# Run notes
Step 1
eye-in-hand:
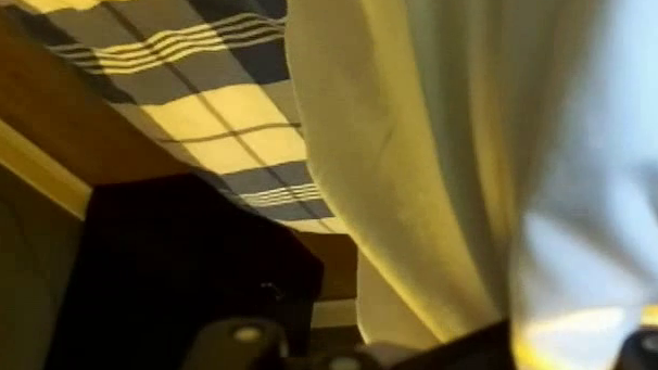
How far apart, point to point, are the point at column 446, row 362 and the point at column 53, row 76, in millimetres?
approx. 2065mm
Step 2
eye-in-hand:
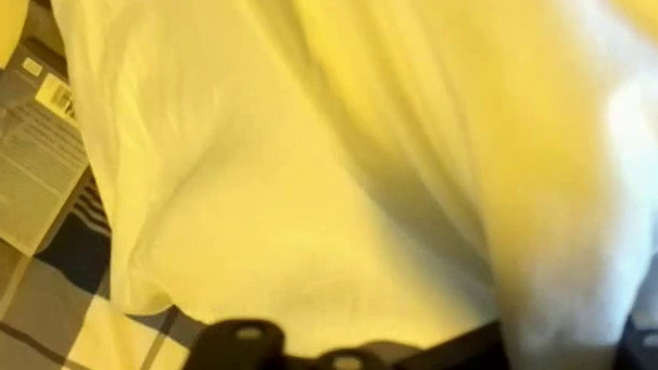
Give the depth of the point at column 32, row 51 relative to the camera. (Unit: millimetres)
approx. 728mm
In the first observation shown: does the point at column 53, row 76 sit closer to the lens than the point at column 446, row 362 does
no
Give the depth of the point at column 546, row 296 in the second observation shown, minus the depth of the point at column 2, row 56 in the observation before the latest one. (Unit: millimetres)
-1873mm
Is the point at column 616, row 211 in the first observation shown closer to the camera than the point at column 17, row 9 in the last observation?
yes
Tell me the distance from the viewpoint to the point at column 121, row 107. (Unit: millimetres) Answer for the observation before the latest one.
approx. 983mm
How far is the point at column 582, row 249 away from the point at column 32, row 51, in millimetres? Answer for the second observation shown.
approx. 678mm
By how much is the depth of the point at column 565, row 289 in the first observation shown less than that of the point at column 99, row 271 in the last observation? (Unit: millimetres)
648mm
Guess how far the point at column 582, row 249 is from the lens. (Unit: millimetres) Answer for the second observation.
approx. 132mm
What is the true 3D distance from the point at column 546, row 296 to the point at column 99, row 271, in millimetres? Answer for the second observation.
approx. 689mm
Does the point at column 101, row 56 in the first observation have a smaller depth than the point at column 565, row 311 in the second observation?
no
